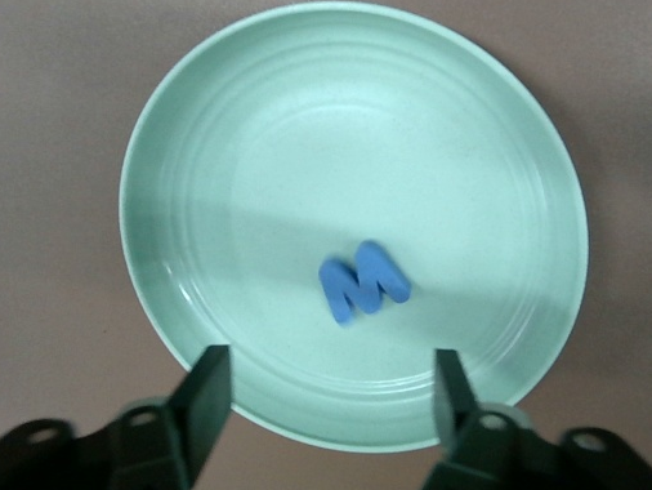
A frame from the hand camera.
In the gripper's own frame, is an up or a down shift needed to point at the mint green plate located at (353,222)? Up
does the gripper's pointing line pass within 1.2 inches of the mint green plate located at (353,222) No
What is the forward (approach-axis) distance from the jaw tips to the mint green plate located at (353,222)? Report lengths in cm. ~6.6 centimeters
